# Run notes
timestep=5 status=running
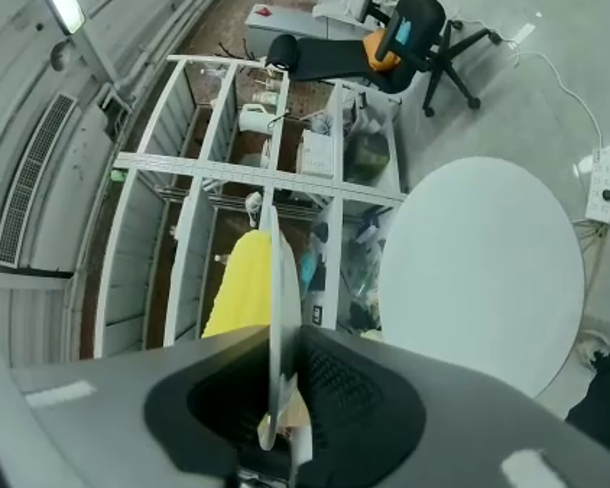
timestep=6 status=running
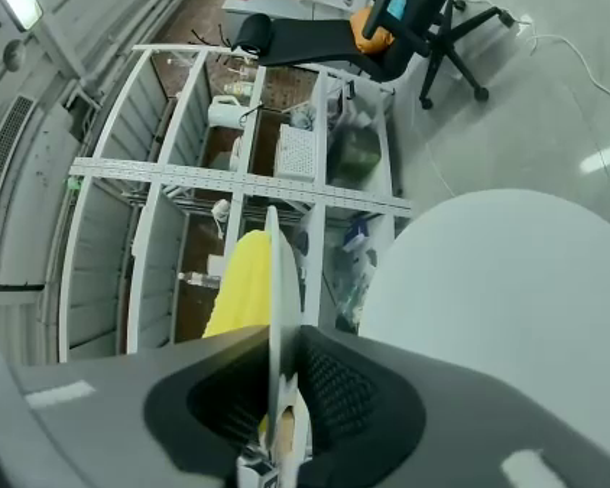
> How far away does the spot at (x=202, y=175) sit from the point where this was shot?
about 36.7 inches
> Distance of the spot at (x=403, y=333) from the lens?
about 13.0 inches
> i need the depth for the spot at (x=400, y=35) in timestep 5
about 29.0 inches
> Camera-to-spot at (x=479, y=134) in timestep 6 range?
about 28.5 inches
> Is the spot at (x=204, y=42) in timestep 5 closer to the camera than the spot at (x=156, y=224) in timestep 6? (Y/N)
N
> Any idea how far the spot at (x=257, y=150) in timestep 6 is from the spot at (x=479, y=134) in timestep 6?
about 57.9 inches
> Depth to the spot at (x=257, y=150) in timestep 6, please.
about 63.7 inches
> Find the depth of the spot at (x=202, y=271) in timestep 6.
about 57.7 inches
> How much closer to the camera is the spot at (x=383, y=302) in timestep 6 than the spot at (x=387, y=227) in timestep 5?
38.6 inches
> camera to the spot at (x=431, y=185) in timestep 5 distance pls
about 16.9 inches
